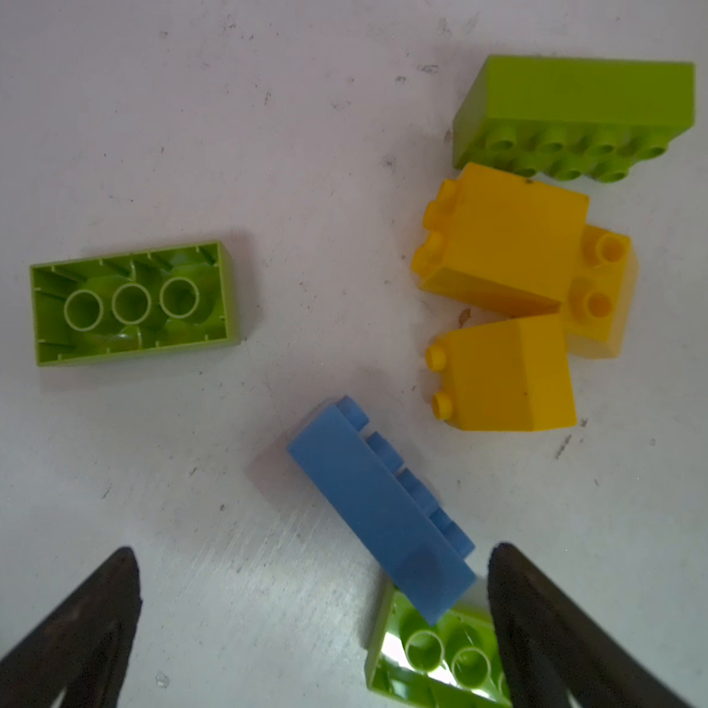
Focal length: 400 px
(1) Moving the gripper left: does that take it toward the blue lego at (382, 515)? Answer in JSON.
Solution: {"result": false}
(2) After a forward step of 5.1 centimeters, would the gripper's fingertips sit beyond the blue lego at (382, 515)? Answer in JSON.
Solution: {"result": true}
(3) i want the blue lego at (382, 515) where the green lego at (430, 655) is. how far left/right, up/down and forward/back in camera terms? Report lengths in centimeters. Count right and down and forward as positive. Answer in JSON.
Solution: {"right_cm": 2, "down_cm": 5, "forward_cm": 2}
